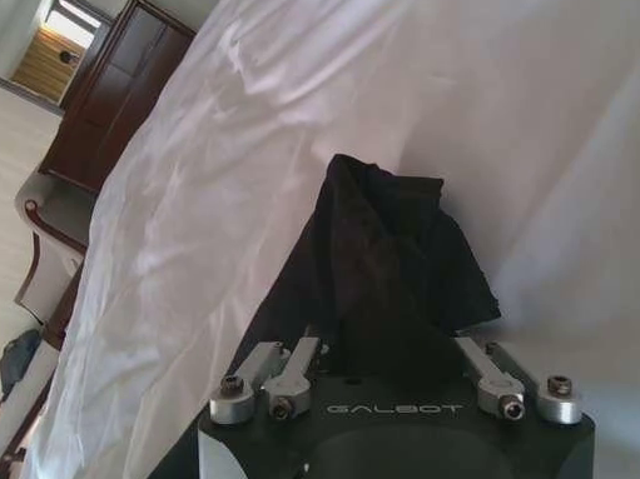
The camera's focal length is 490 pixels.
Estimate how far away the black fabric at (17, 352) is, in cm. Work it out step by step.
Physical span ≈ 42.6 cm
Edge pixels: (1, 386), (29, 330)
Span in the image = √((29 - 1)² + (386 - 330)²) = 63 px
Distance from the camera = focal length · physical span / span in the image = 490 · 42.6 / 63 = 331.3 cm
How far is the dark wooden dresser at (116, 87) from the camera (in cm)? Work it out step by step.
Physical span ≈ 115.4 cm
Edge pixels: (61, 180), (162, 11)
Span in the image = √((162 - 61)² + (180 - 11)²) = 197 px
Distance from the camera = focal length · physical span / span in the image = 490 · 115.4 / 197 = 287.0 cm
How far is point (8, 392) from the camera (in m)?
3.370
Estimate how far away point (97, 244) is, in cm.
116.9
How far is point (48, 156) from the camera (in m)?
2.819
